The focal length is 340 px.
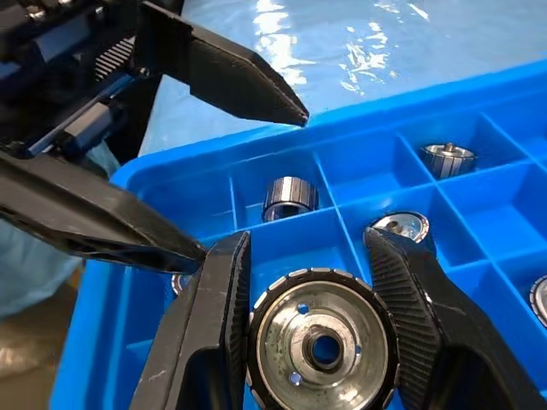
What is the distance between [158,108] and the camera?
35.3 cm

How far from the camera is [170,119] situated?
1.105ft

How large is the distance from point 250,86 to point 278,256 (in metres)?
0.10

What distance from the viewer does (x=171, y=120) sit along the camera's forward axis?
0.34 m

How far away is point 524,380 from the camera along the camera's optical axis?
0.183ft

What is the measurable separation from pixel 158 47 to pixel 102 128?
0.128 feet

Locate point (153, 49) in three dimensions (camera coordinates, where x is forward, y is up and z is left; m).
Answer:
(0.128, 0.061, 0.045)

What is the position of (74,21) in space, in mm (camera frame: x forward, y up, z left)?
(98, 55, 58)

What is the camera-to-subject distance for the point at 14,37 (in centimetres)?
8.5

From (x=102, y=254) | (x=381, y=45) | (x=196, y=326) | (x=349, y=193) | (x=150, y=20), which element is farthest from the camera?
(x=381, y=45)

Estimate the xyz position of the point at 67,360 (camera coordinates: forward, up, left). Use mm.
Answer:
(130, -60, 79)

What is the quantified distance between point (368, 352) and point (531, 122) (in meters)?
0.21

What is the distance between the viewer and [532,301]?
14.7 centimetres

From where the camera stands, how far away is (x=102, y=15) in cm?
10.7

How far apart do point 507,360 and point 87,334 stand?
0.467ft

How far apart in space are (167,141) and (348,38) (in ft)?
0.83

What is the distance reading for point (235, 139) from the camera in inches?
7.77

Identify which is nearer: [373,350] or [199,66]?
[373,350]

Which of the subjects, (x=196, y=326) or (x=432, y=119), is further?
(x=432, y=119)

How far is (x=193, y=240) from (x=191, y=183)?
0.12 m

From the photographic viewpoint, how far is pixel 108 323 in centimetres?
14.2

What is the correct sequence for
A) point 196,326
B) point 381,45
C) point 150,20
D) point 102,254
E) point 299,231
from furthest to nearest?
point 381,45 > point 299,231 > point 150,20 > point 102,254 > point 196,326

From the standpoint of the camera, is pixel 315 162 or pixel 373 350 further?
pixel 315 162
